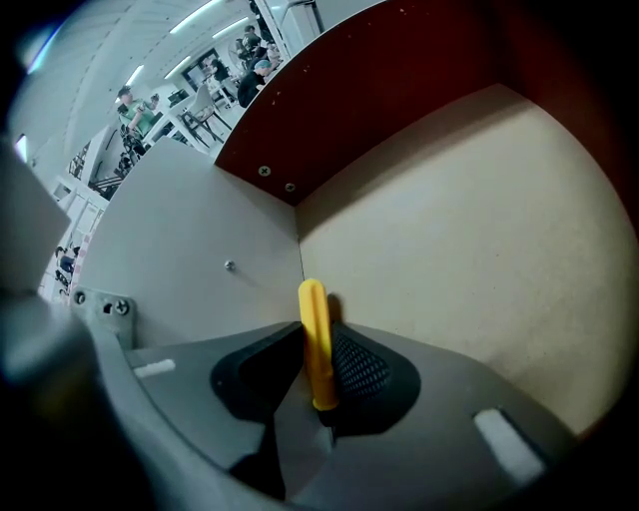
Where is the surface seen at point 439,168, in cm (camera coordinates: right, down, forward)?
(8.9, -6.1, 8.6)

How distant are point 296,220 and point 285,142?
8.1 centimetres

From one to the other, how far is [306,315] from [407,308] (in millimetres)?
69

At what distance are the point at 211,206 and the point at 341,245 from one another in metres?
0.108

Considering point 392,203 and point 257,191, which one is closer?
point 392,203

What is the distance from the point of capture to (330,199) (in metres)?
0.142

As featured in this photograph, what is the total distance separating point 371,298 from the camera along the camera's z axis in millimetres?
99

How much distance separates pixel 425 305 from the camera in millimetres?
77

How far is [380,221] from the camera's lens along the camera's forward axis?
107mm

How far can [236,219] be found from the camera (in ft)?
0.368

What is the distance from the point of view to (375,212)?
111 millimetres

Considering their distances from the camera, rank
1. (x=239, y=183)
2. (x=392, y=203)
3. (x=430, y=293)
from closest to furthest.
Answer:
(x=430, y=293)
(x=392, y=203)
(x=239, y=183)

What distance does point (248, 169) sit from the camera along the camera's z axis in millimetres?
124

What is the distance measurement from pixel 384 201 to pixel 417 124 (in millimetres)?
87

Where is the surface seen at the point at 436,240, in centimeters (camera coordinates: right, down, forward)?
(7.4, -0.7, 8.1)

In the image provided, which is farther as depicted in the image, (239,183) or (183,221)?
(239,183)

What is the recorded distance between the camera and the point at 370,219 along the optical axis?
0.112 m

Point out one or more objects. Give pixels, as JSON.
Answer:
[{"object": "open drawer", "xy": [468, 221]}]
